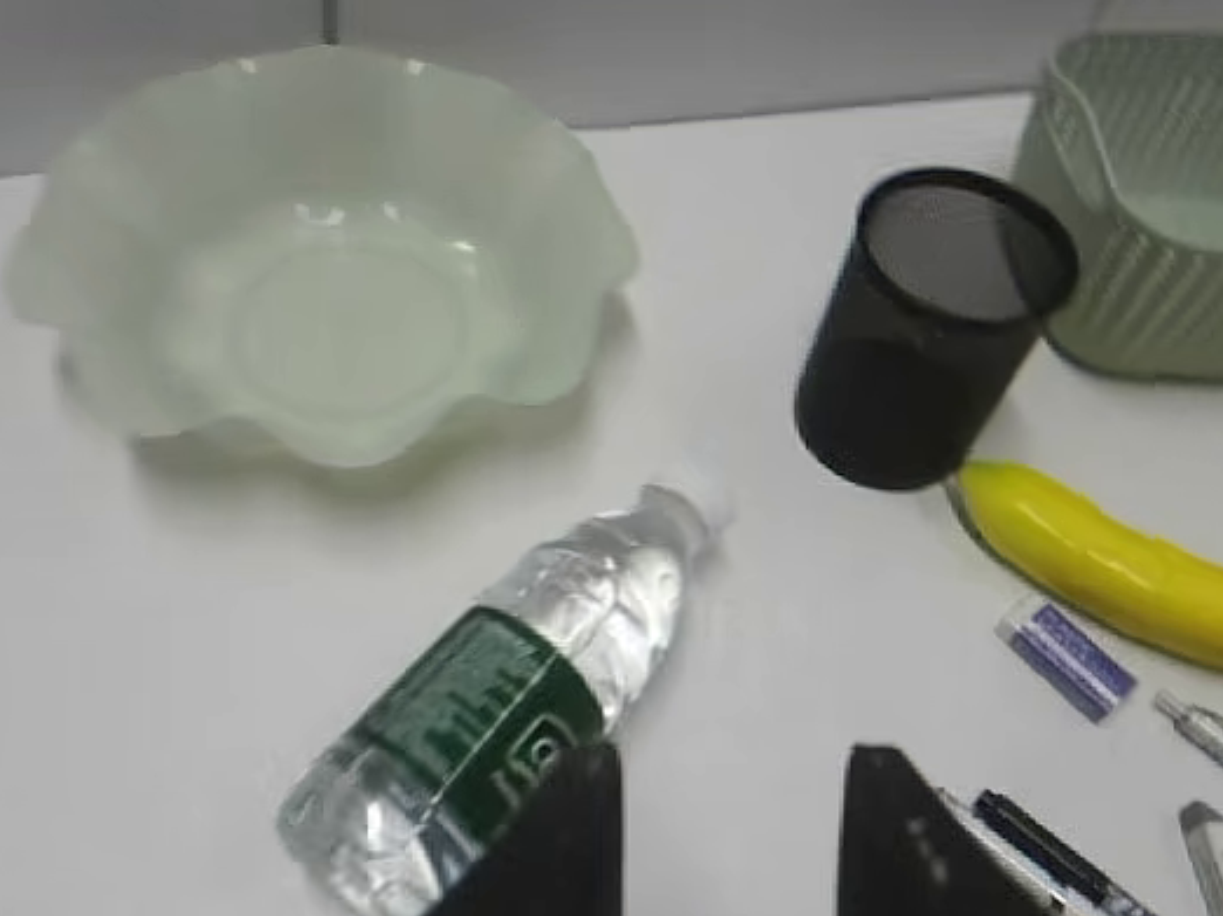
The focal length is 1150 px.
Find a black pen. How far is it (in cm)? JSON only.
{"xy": [999, 814], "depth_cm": 38.8}
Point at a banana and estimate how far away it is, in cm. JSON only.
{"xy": [1212, 614], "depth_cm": 42.7}
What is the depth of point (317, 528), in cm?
41.8
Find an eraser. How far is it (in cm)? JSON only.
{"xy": [1036, 631], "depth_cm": 43.2}
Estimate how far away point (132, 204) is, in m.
0.46
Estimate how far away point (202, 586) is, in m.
0.40
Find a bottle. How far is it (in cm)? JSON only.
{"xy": [551, 657], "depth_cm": 34.1}
